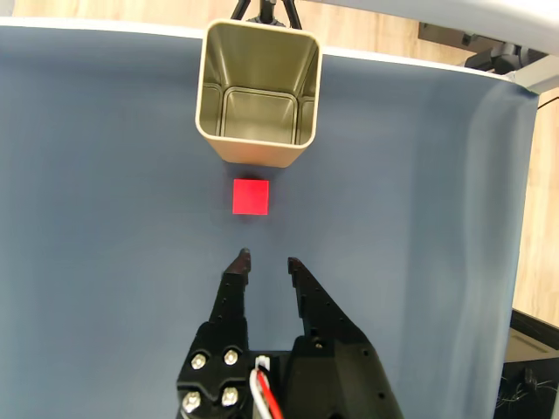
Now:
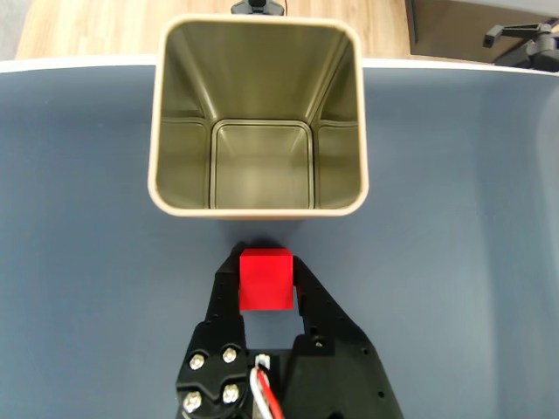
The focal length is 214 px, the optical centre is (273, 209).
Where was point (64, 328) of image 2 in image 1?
[99, 217]
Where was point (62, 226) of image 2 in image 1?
[93, 140]
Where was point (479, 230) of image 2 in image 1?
[412, 176]
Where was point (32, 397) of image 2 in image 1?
[74, 265]
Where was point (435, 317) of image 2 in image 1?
[368, 232]
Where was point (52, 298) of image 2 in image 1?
[89, 194]
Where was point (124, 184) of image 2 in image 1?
[143, 111]
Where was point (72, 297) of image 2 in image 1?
[104, 195]
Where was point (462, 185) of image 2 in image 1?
[407, 140]
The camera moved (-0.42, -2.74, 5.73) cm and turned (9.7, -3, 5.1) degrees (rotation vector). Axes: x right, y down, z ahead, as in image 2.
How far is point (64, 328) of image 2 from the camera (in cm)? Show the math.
Same point in image 1: (99, 217)
Lens distortion: small
With the camera's turn undone = (99, 217) rotated by (-9.7, 3, -5.1) degrees = (116, 268)
Shift in y = 268 − 328 = -60 px
Pixels from centre = 268 − 209 = 59 px
Depth = (focal length × move down − pixels from centre × move ahead) / shift = (214 × (-2.74) − 59 × 5.73) / (-60) = (-586.36 − 338.07) / (-60) = -924.43 / (-60) = 15.4 cm
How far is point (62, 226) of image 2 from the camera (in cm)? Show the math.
Same point in image 1: (93, 140)
Lens distortion: small
With the camera's turn undone = (93, 140) rotated by (-9.7, 3, -5.1) degrees = (113, 195)
Shift in x = 113 − 62 = 51 px
Pixels from centre = 113 − 273 = -160 px
Depth = (focal length × move right − pixels from centre × move ahead) / shift = (214 × (-0.42) − (-160) × 5.73) / 51 = (-89.88 − (-916.8)) / 51 = 826.92 / 51 = 16.2 cm
